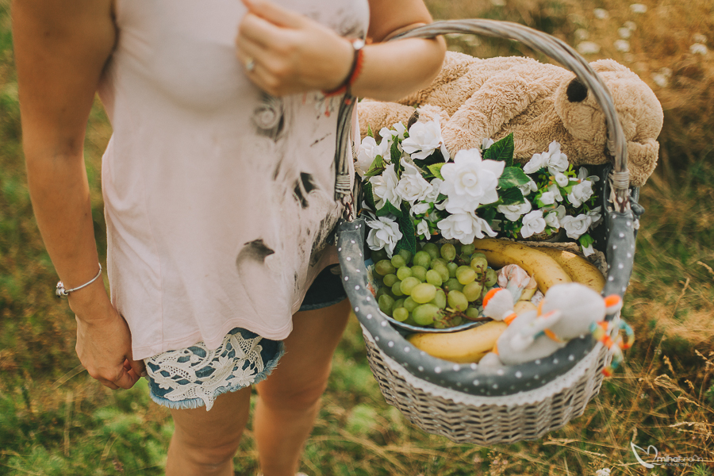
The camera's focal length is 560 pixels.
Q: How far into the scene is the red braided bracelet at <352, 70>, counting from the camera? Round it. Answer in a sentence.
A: The camera is separated from the red braided bracelet at <352, 70> by 47 centimeters.
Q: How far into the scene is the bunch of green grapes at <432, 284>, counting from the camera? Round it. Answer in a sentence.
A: The camera is separated from the bunch of green grapes at <432, 284> by 61 centimeters.
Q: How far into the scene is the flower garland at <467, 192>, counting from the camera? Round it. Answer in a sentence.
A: The camera is separated from the flower garland at <467, 192> by 58 centimeters.
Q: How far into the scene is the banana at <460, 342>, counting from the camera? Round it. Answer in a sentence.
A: The camera is separated from the banana at <460, 342> by 57 centimeters.
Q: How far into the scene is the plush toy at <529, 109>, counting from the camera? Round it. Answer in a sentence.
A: The camera is separated from the plush toy at <529, 109> by 71 centimeters.
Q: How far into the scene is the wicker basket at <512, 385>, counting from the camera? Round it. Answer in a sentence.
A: The camera is separated from the wicker basket at <512, 385> by 50 centimeters.
